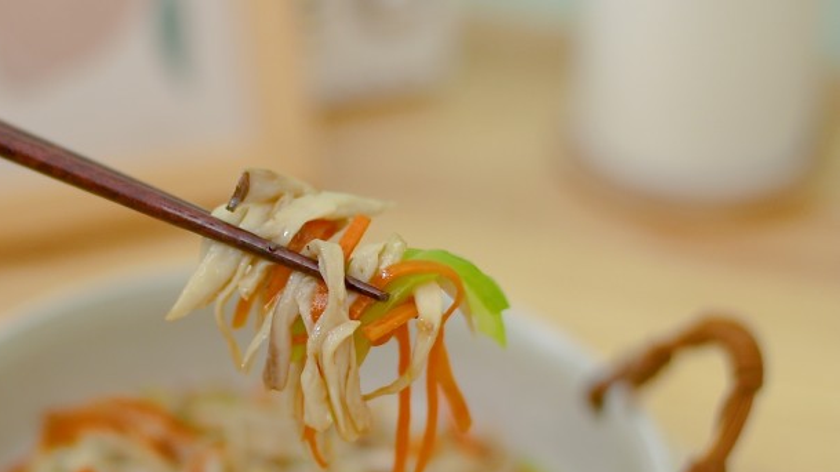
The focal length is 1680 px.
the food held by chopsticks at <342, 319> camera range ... 37.4 cm
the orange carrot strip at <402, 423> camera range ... 40.3 cm
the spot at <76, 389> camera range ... 50.8 cm
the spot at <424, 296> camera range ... 37.8 cm
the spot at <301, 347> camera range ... 38.8 cm
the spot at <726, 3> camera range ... 57.4 cm
